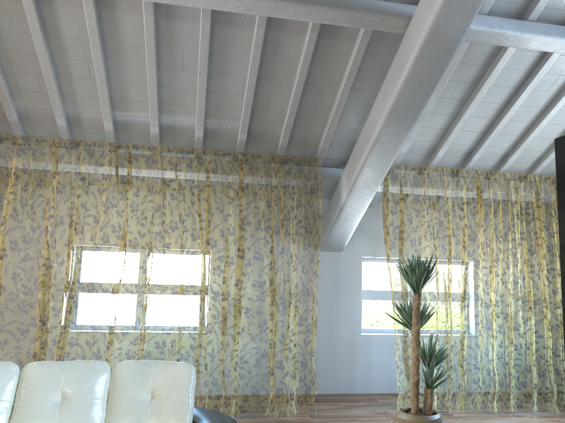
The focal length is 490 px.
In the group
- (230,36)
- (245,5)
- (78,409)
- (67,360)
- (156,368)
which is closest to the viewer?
(78,409)

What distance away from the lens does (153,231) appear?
34.4ft

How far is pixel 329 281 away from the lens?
19.2ft

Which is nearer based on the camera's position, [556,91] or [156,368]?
[156,368]

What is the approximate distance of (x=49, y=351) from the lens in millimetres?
9743

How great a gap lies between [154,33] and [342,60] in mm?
1582

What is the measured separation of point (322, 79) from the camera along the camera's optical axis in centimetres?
440

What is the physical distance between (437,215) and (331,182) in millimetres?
6206

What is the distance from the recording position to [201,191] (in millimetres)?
10875

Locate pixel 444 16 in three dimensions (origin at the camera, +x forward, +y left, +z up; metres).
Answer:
(3.27, -1.08, 1.31)

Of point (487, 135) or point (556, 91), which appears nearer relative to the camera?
point (556, 91)

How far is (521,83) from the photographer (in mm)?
4571

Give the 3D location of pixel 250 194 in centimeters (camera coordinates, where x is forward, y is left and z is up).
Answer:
(1105, 73, 38)

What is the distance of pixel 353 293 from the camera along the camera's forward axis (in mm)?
5880

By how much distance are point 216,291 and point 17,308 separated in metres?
3.98

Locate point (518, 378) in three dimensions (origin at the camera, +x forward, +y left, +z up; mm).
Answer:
(11164, -5382, -3821)

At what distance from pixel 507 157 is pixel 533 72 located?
1211 mm

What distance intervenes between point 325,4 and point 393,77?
2.60 ft

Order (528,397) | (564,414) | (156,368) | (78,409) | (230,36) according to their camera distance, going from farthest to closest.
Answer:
(528,397)
(564,414)
(230,36)
(156,368)
(78,409)

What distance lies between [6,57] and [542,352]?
1187cm

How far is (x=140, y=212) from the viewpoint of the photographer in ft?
34.6

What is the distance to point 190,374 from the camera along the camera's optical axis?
2802mm
